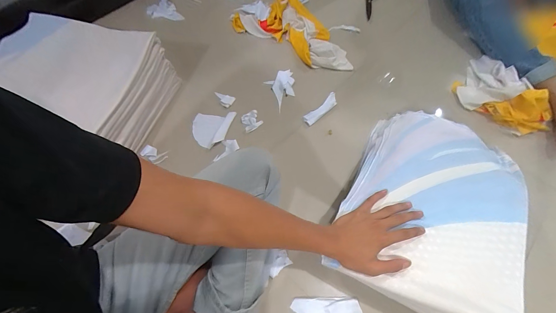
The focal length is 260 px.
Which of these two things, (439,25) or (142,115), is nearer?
(142,115)

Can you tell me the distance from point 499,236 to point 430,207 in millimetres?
121

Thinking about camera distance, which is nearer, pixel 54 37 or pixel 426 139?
pixel 426 139

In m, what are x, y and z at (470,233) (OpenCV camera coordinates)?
(0.345, 0.138, 0.468)

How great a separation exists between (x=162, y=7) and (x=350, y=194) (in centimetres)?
107.0

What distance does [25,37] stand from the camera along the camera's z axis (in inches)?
29.41

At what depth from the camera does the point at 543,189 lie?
65.2cm

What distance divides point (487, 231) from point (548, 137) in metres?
0.52

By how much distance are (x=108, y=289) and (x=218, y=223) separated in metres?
0.27

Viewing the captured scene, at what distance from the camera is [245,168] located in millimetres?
509

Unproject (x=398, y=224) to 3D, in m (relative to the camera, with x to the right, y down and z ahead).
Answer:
(0.216, 0.122, 0.469)

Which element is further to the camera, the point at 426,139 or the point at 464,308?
the point at 426,139

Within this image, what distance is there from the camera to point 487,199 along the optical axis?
496mm

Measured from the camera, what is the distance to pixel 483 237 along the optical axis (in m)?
0.46

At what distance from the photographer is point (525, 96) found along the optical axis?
2.454 feet

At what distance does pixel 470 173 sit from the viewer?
52.0cm

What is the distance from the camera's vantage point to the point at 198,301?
0.47 meters

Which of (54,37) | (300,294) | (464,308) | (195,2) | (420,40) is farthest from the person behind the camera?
(195,2)

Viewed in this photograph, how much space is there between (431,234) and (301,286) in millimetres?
276

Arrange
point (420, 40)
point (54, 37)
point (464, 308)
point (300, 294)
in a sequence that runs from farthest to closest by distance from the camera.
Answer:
point (420, 40) > point (54, 37) > point (300, 294) > point (464, 308)

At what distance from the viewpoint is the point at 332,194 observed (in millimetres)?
670

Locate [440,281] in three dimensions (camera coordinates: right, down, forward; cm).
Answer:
(26.5, 20.4, 42.7)

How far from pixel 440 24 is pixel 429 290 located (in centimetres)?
97.5
